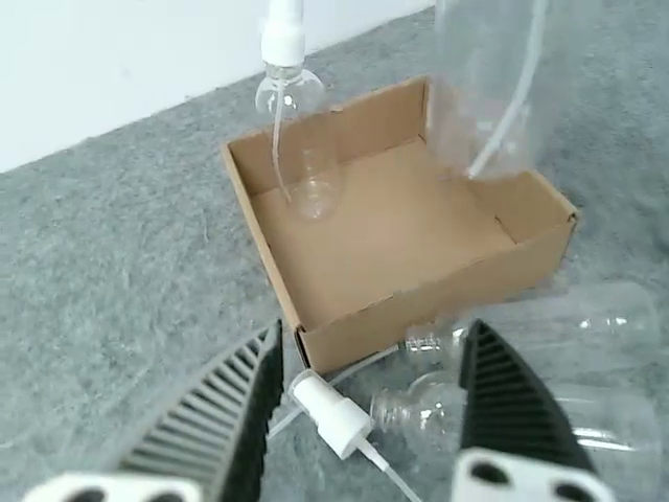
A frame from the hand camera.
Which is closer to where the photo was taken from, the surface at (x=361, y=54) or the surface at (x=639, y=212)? the surface at (x=639, y=212)
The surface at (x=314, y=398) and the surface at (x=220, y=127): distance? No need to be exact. 324 millimeters
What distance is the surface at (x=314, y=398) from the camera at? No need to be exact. 246 millimeters
